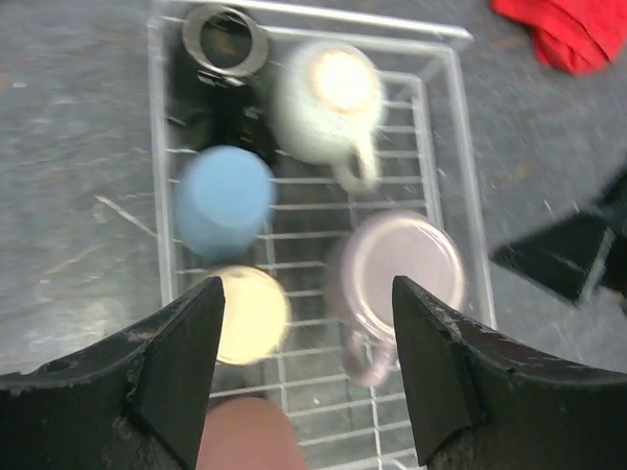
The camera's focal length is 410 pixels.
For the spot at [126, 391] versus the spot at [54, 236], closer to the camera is the spot at [126, 391].
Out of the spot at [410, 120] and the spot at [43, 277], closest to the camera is the spot at [43, 277].
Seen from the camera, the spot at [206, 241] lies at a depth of 283 mm.
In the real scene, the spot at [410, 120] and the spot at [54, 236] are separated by 389 mm, point to point.
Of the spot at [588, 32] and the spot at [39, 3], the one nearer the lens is the spot at [39, 3].
